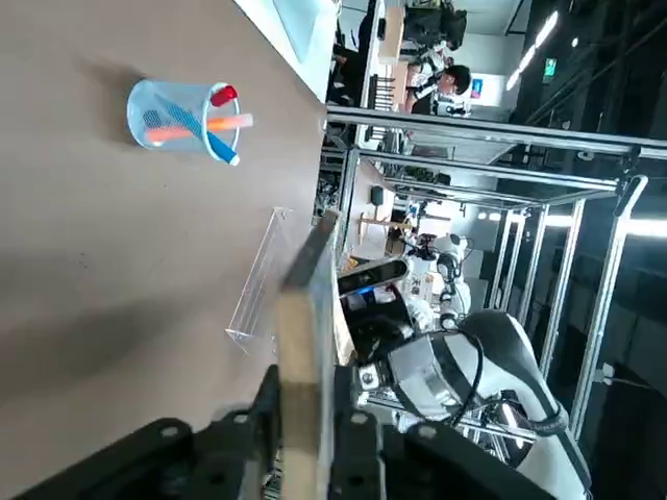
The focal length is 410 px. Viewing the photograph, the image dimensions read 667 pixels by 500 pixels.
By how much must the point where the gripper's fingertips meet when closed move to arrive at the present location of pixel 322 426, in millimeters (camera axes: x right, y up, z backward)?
(4, -4, 27)

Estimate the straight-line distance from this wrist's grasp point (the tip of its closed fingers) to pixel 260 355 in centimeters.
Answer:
92.2

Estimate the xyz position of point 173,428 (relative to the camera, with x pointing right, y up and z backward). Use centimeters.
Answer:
(-4.2, -4.5, -10.5)

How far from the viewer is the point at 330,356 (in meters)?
0.150

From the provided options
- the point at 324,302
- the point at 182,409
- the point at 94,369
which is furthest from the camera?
the point at 182,409

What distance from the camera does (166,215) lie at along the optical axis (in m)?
0.560

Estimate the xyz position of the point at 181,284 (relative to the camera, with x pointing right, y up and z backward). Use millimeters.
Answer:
(-239, -45, -628)

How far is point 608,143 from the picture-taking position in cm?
101.9

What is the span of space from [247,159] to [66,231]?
42.1 centimetres

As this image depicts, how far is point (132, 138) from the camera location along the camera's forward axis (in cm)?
47.1

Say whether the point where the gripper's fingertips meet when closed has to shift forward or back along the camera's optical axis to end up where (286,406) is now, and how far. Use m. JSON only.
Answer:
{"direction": "back", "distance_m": 0.030}

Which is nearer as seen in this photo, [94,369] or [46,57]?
[46,57]

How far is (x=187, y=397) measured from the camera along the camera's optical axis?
70.2cm

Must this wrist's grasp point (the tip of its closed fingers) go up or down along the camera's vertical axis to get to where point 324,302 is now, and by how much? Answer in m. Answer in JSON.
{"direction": "up", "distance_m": 0.034}

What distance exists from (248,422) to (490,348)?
39.7cm

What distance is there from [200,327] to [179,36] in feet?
1.489

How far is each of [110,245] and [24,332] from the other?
12.7 cm

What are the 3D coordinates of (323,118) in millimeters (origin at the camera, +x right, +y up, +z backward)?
(-36, 418, -1226)

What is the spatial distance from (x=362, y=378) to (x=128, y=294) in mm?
318

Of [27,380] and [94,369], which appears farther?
[94,369]

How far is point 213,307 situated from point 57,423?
0.329 m

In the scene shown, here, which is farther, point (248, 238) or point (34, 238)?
point (248, 238)

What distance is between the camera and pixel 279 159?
0.939 metres

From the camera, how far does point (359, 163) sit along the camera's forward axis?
195.3cm

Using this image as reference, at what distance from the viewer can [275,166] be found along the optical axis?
0.924m

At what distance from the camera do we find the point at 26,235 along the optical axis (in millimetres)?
364

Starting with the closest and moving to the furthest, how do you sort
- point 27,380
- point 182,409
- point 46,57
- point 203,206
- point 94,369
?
point 46,57, point 27,380, point 94,369, point 203,206, point 182,409
